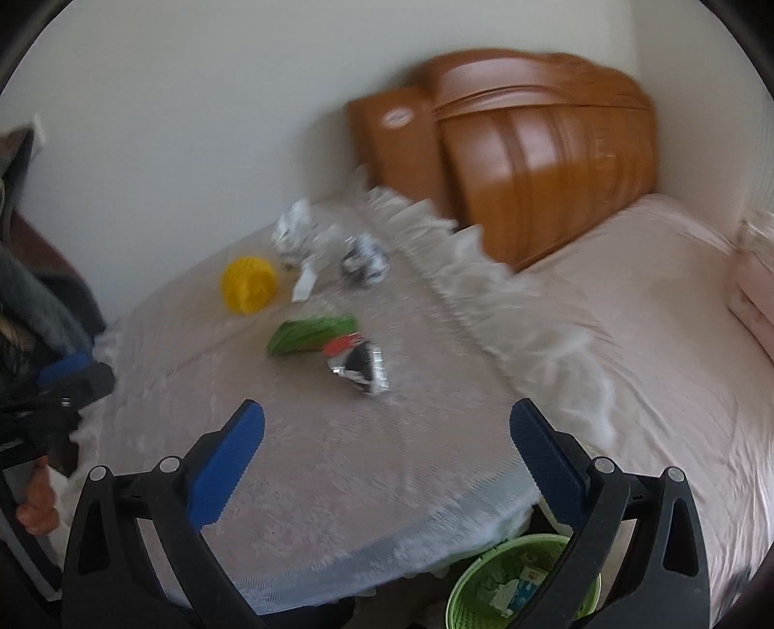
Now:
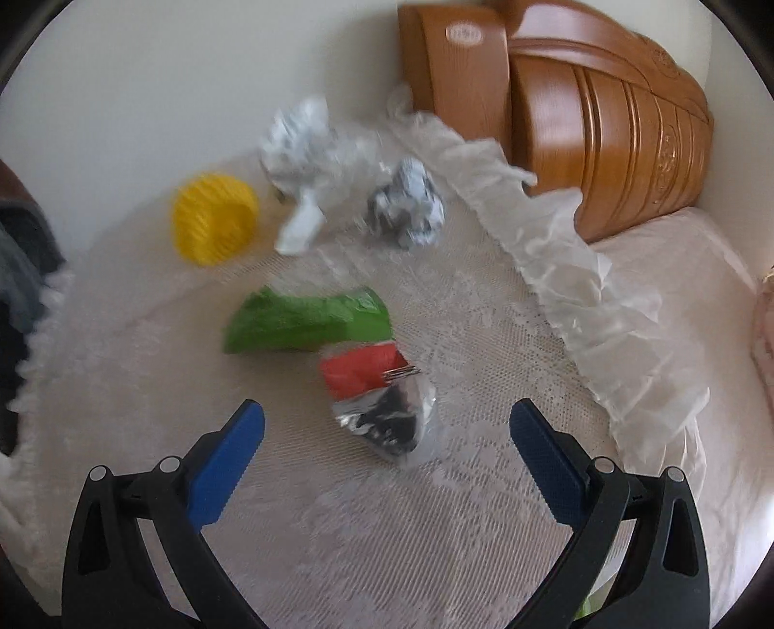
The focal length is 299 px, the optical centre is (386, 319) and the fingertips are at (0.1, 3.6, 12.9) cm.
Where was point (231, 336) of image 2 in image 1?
[272, 347]
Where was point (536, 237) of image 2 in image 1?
[447, 264]
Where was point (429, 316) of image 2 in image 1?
[382, 322]
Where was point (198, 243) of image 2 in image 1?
[241, 300]
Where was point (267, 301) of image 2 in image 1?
[291, 324]
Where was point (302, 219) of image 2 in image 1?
[304, 279]
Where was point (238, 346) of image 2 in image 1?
[278, 351]
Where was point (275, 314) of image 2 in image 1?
[296, 329]
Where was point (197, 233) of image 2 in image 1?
[240, 294]
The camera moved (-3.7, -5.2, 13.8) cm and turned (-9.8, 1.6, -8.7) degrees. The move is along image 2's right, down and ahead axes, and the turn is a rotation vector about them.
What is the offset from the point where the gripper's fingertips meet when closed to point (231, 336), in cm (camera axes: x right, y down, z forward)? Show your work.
Match in image 1: (272, 347)
Lens distortion: large, but it mostly cancels out here
Corrected for the turn = (272, 347) rotated by (9.8, -1.6, 8.7) degrees = (263, 277)
Disparity in y = 277 - 336 = -59 px
Pixels from centre = 277 - 319 = -42 px
Depth = (focal length * move down - pixels from centre * move ahead) / disparity = (299 * (-5.2) - (-42) * 13.8) / (-59) = (-1554.8 - (-579.6)) / (-59) = -975.2 / (-59) = 16.5 cm
Right of the camera ~ -9.5 cm
Down from the camera ~ 1.0 cm
Offset = (right, down, depth) - fingertips = (-9.5, 1.0, 16.5) - (0.1, 3.6, 12.9) = (-9.6, -2.6, 3.6) cm
Would the fingertips close on that exact spot? no
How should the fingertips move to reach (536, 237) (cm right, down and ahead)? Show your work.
Match in image 1: (447, 264)
Lens distortion: too large to triangulate
Depth by eye ~ 20.2 cm
Right of the camera ~ 11.4 cm
Down from the camera ~ -6.3 cm
Offset = (right, down, depth) - fingertips = (11.4, -6.3, 20.2) - (0.1, 3.6, 12.9) = (11.3, -9.9, 7.3) cm
Would the fingertips close on that exact spot? no
